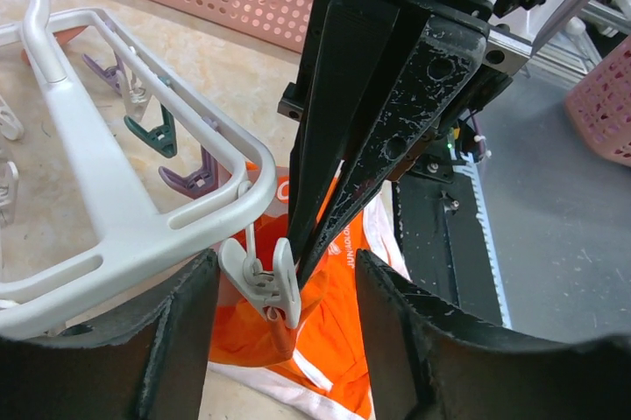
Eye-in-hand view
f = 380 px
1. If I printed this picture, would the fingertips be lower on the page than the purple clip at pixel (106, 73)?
yes
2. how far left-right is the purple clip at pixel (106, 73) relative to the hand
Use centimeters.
18.9 centimeters to the left
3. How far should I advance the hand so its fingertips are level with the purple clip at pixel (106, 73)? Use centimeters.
28.1 centimeters
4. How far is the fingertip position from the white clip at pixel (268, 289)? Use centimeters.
1.6 centimeters
